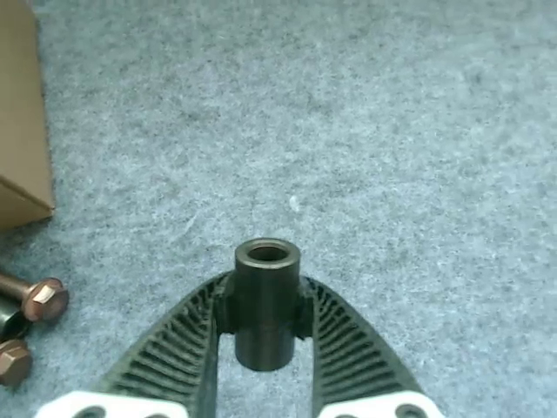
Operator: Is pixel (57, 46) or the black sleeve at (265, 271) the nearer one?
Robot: black sleeve at (265, 271)
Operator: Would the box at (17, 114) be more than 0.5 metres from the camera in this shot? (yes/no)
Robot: no
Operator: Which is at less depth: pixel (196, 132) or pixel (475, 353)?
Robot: pixel (475, 353)
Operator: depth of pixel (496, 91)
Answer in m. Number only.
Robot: 0.223
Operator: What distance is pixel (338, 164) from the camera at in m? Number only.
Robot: 0.211
